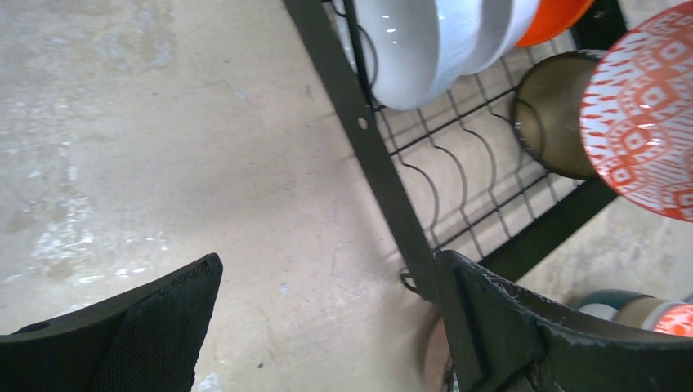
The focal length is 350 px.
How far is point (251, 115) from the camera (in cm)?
26.4
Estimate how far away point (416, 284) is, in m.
0.281
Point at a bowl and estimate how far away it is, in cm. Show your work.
Location: (636, 113)
Edges: (636, 28), (636, 202)
Span in pixels = 202 − 28 = 174 px
Real span ≈ 10.2 cm
Distance from the camera = focal length × real span / span in pixels = 350 × 10.2 / 174 = 20.5 cm
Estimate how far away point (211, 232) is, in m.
0.253
